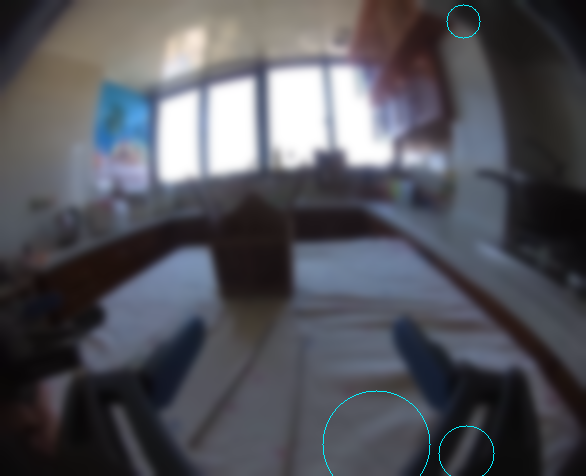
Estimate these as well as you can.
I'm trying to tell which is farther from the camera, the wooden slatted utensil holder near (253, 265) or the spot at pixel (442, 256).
The spot at pixel (442, 256).
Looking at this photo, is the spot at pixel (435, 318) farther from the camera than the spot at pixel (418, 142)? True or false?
False.
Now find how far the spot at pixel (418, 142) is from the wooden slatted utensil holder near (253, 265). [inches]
61.1 in.
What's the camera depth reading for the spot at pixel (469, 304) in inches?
11.7 in.
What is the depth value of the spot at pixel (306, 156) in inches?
78.8 in.
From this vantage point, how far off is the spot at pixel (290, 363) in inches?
9.3 in.
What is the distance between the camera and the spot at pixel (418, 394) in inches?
6.5 in.
